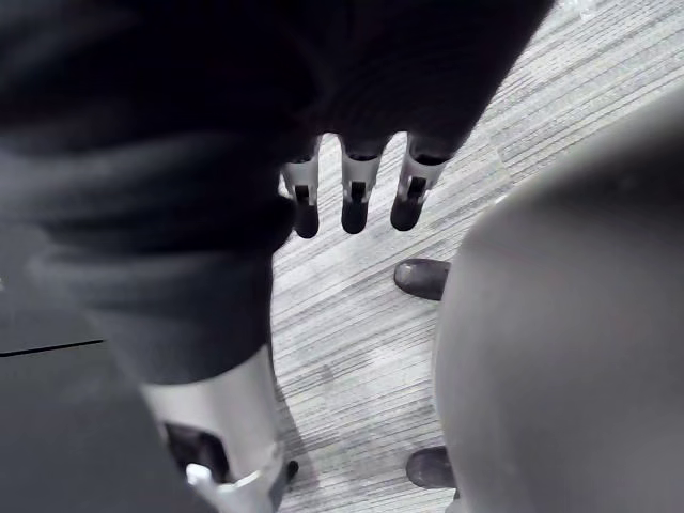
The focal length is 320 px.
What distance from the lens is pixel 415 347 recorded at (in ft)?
1.99

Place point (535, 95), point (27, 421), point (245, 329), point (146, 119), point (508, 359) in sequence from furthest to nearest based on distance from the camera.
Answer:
1. point (535, 95)
2. point (27, 421)
3. point (508, 359)
4. point (245, 329)
5. point (146, 119)

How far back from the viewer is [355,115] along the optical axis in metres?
0.07

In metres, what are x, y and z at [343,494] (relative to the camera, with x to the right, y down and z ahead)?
(0.020, 0.460, 0.655)

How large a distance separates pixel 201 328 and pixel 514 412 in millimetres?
148

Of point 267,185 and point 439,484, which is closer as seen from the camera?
point 267,185

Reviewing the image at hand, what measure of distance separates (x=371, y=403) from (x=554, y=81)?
65.8 cm

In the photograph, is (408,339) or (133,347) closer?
(133,347)

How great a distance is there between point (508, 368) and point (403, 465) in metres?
0.56

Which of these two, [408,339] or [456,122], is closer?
[456,122]

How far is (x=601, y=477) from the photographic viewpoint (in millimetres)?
110

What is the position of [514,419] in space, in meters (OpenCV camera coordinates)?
(0.082, 0.068, 0.146)

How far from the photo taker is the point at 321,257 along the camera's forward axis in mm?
687

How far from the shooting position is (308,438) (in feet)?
2.26

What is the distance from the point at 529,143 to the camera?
538 mm

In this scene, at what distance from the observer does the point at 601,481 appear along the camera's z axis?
11.0 centimetres

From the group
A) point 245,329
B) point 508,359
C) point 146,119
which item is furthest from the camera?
point 508,359

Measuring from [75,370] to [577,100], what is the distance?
0.83 meters

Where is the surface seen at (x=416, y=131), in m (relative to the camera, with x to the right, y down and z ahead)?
(0.022, -0.036, 0.084)

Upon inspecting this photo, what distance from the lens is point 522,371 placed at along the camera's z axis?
0.15 meters

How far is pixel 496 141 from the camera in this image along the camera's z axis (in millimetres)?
558

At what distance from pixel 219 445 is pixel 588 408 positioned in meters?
0.13

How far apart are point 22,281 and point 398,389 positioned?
59.6 cm
